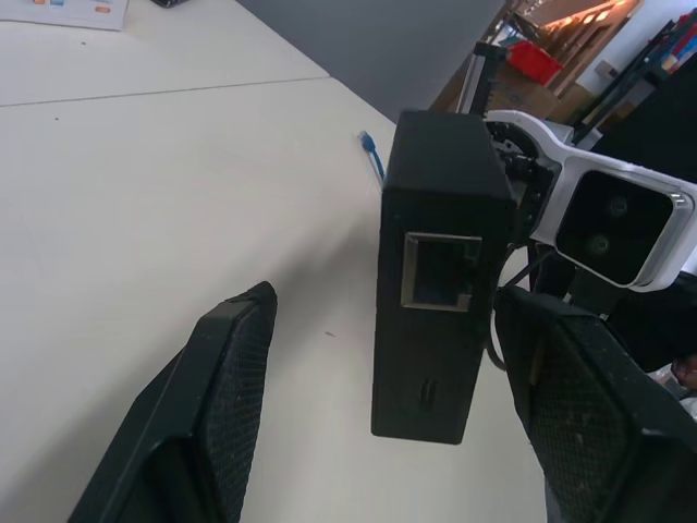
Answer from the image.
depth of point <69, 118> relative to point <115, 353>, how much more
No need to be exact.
8 cm
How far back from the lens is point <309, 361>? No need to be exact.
22 cm
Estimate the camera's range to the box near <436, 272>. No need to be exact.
8 cm
